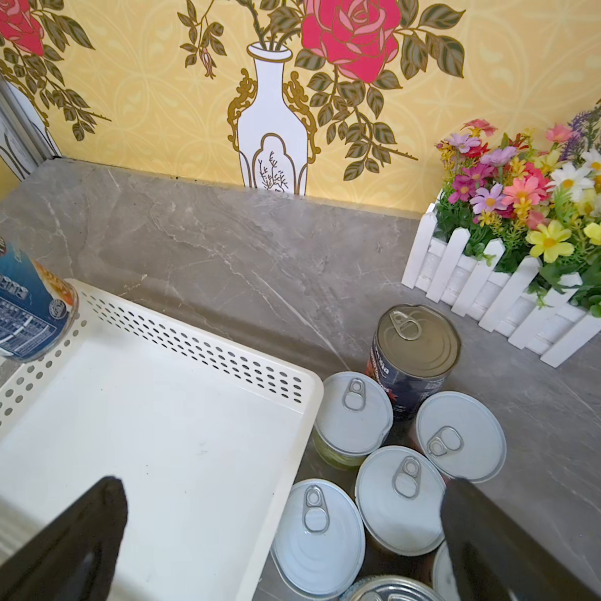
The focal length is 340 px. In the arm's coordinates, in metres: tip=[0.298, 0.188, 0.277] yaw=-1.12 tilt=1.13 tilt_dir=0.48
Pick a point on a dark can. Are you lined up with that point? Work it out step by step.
Dark can: at (4, 307)
Going straight down, the gripper lands at: (294, 554)
Error right in the image ≈ -0.225 m
Error up in the image ≈ 0.142 m
Image right, in the arm's axes = (cos(yaw), sin(yaw)) = (cos(-1.12), sin(-1.12)) = (0.436, -0.900)
Image up, in the arm's axes = (-sin(yaw), cos(yaw)) = (0.900, 0.436)
Move = error right · image right + error up · image up = -0.225 · (0.436, -0.900) + 0.142 · (0.900, 0.436) = (0.030, 0.264) m
Goal = tip + move = (0.298, 0.188) + (0.030, 0.264) = (0.328, 0.452) m
Distance to move = √(0.030² + 0.264²) = 0.266 m
Lined up (within 0.02 m)? 0.266 ≥ 0.02, so no
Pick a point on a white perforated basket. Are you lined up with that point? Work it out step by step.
White perforated basket: at (152, 403)
Going straight down, the gripper lands at: (294, 554)
Error right in the image ≈ -0.164 m
Error up in the image ≈ 0.138 m
Image right, in the arm's axes = (cos(yaw), sin(yaw)) = (cos(-1.12), sin(-1.12)) = (0.436, -0.900)
Image up, in the arm's axes = (-sin(yaw), cos(yaw)) = (0.900, 0.436)
Move = error right · image right + error up · image up = -0.164 · (0.436, -0.900) + 0.138 · (0.900, 0.436) = (0.053, 0.208) m
Goal = tip + move = (0.298, 0.188) + (0.053, 0.208) = (0.351, 0.396) m
Distance to move = √(0.053² + 0.208²) = 0.215 m
Lined up (within 0.02 m)? 0.215 ≥ 0.02, so no
